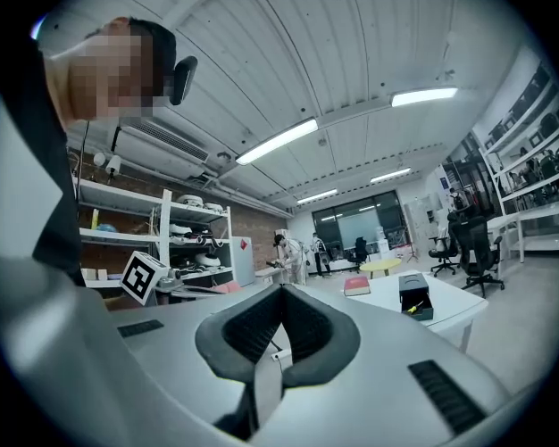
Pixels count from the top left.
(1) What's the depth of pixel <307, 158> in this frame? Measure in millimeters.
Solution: 2664 millimeters
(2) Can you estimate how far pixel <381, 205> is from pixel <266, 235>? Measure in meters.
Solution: 4.424 meters
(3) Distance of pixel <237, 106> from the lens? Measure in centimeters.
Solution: 133.9 centimeters
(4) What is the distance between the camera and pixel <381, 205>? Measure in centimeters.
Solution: 436.6 centimeters
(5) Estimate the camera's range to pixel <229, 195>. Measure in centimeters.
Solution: 290.9 centimeters
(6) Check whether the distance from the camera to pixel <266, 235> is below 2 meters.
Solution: no
